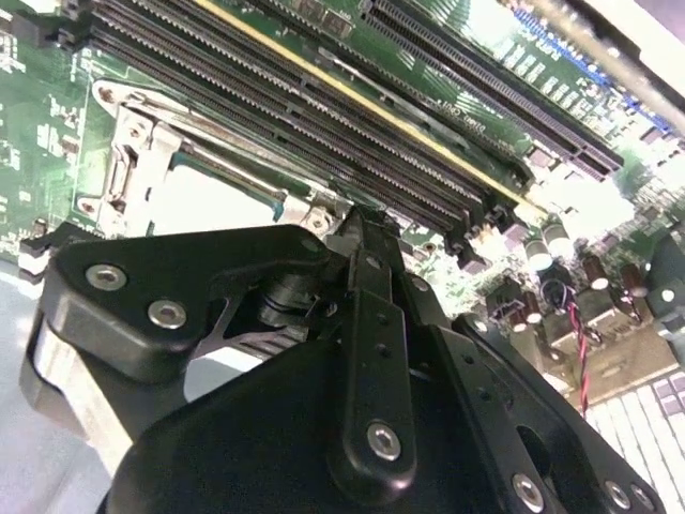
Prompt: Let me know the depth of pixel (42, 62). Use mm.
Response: 133 millimeters or so.

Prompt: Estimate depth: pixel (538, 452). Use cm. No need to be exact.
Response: 9 centimeters, roughly.

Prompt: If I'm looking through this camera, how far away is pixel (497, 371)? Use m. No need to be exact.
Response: 0.11 meters.

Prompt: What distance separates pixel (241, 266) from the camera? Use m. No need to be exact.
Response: Looks like 0.09 meters.

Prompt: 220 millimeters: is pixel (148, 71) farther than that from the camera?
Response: No.

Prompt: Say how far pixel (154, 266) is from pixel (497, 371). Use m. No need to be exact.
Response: Best guess: 0.08 meters.

